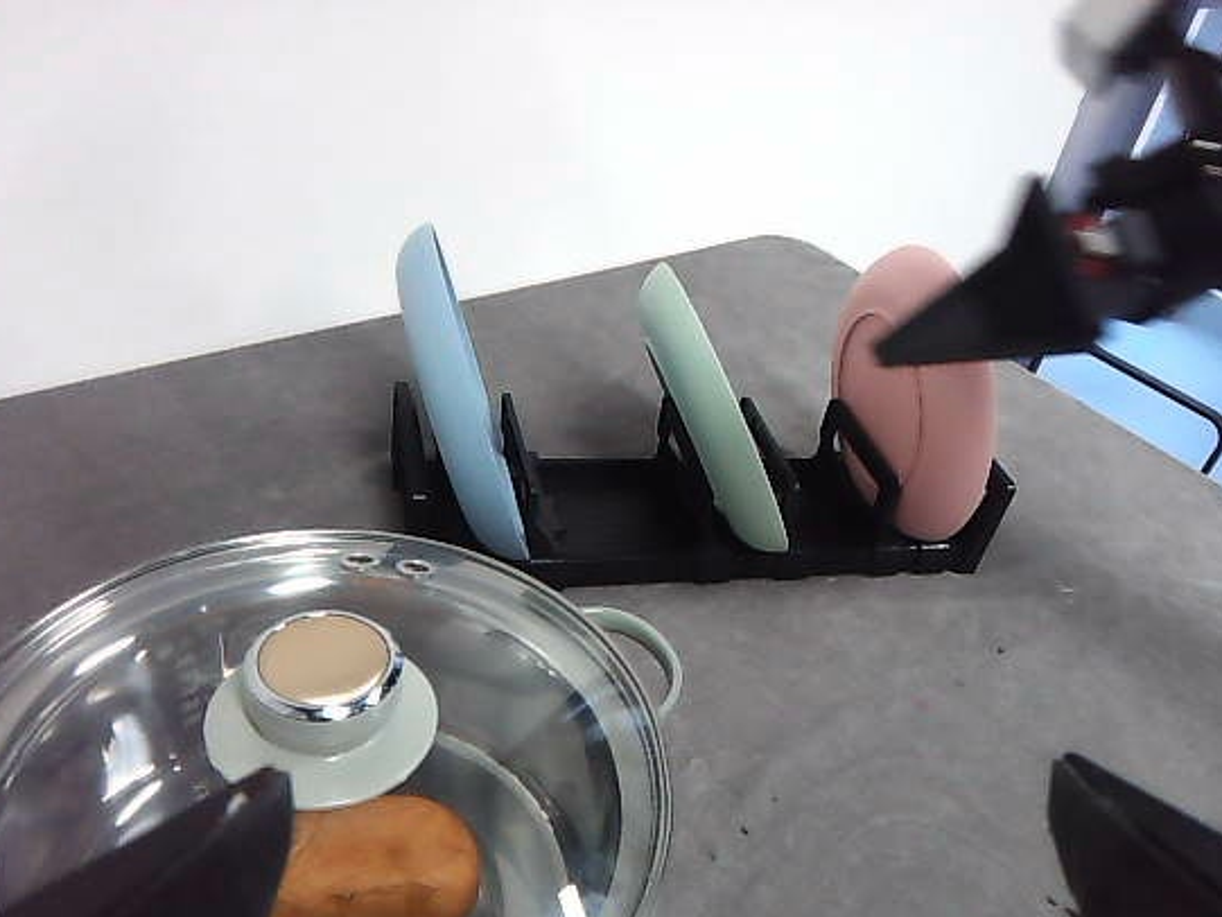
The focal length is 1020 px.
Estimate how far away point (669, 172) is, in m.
1.029
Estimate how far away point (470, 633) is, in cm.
44.2
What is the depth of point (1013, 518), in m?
0.823
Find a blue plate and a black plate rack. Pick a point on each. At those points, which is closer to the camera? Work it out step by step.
Blue plate: at (443, 355), depth ≈ 52.9 cm
Black plate rack: at (608, 520), depth ≈ 71.0 cm
Depths: 52.9 < 71.0
Closer to the camera: blue plate
